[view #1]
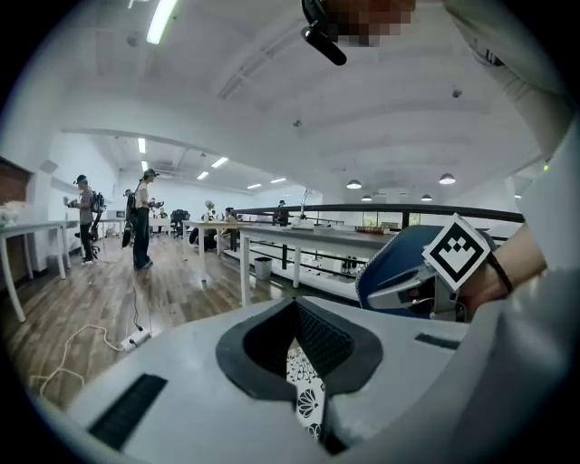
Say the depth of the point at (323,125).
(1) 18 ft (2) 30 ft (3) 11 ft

3

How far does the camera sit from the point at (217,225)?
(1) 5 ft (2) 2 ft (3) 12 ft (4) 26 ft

1

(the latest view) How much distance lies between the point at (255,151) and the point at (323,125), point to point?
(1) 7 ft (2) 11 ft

1

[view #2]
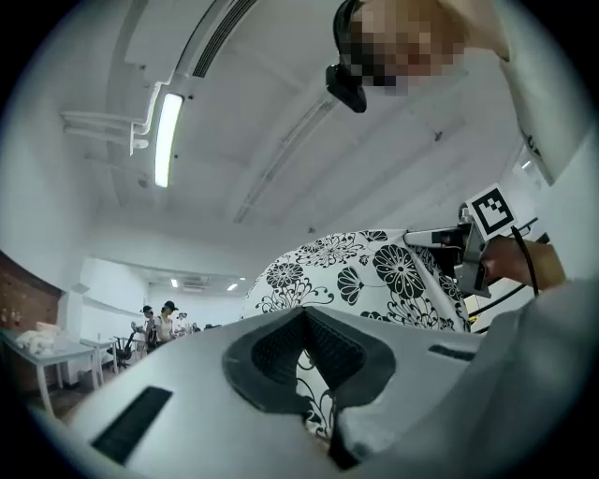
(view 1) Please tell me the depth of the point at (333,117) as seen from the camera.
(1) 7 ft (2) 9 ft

2

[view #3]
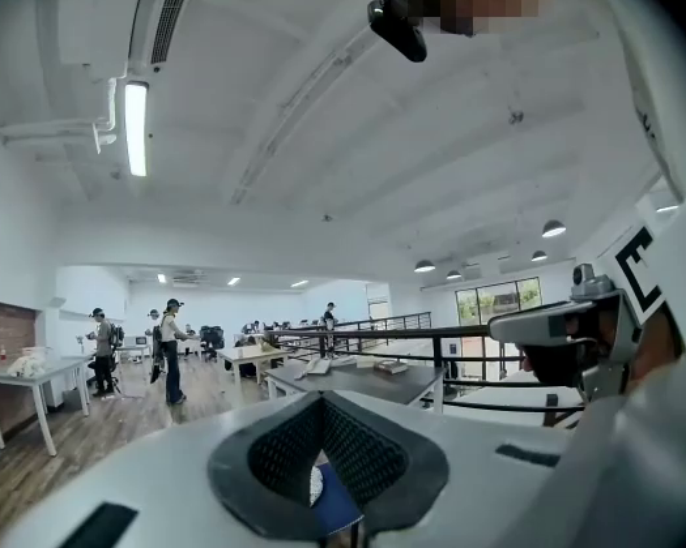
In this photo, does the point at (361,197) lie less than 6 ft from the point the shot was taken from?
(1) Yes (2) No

2

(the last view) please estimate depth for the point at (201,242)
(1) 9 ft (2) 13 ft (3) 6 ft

1

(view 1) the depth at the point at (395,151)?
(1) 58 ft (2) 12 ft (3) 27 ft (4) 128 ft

2

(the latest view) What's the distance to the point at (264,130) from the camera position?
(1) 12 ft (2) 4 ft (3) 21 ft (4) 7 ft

4

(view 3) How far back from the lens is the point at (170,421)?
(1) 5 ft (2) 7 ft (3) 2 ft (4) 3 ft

1

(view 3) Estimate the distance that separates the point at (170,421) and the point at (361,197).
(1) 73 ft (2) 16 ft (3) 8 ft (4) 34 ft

2

